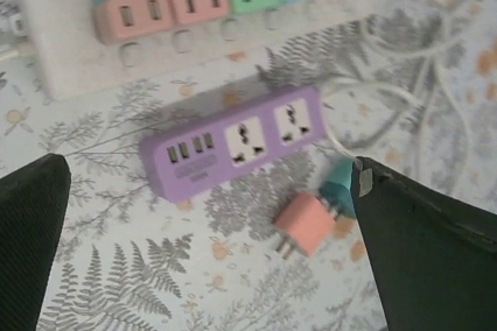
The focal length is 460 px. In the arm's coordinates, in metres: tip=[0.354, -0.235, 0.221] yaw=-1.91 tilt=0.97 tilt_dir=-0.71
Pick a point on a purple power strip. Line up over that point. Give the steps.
Purple power strip: pixel (204, 153)
Going straight down, the gripper lands at: (78, 134)
Offset right in the image ≈ 0.090 m
Offset up in the image ≈ -0.015 m
Image right, in the arm's axes = (cos(yaw), sin(yaw)) = (cos(-1.91), sin(-1.91)) = (-0.333, -0.943)
Image up, in the arm's axes = (-sin(yaw), cos(yaw)) = (0.943, -0.333)
Move = offset right * image right + offset up * image up = 0.090 * (-0.333, -0.943) + (-0.015) * (0.943, -0.333) = (-0.044, -0.080) m
Target = tip + move = (0.354, -0.235) + (-0.044, -0.080) = (0.310, -0.315) m
Length of the move = sqrt((-0.044)^2 + (-0.080)^2) = 0.091 m
Lined up before moving (within 0.02 m)? 0.091 >= 0.02, so no
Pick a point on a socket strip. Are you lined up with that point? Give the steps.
Socket strip: pixel (77, 64)
Going straight down, the gripper lands at: (78, 134)
Offset right in the image ≈ -0.007 m
Offset up in the image ≈ 0.048 m
Image right, in the arm's axes = (cos(yaw), sin(yaw)) = (cos(-1.91), sin(-1.91)) = (-0.333, -0.943)
Image up, in the arm's axes = (-sin(yaw), cos(yaw)) = (0.943, -0.333)
Move = offset right * image right + offset up * image up = -0.007 * (-0.333, -0.943) + 0.048 * (0.943, -0.333) = (0.048, -0.009) m
Target = tip + move = (0.354, -0.235) + (0.048, -0.009) = (0.402, -0.244) m
Length of the move = sqrt(0.048^2 + (-0.009)^2) = 0.049 m
Lined up (within 0.02 m)? 0.049 >= 0.02, so no
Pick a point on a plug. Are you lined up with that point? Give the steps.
Plug: pixel (306, 222)
Going straight down, the gripper lands at: (78, 134)
Offset right in the image ≈ 0.195 m
Offset up in the image ≈ -0.081 m
Image right, in the arm's axes = (cos(yaw), sin(yaw)) = (cos(-1.91), sin(-1.91)) = (-0.333, -0.943)
Image up, in the arm's axes = (-sin(yaw), cos(yaw)) = (0.943, -0.333)
Move = offset right * image right + offset up * image up = 0.195 * (-0.333, -0.943) + (-0.081) * (0.943, -0.333) = (-0.141, -0.157) m
Target = tip + move = (0.354, -0.235) + (-0.141, -0.157) = (0.213, -0.392) m
Length of the move = sqrt((-0.141)^2 + (-0.157)^2) = 0.211 m
Lined up (within 0.02 m)? 0.211 >= 0.02, so no
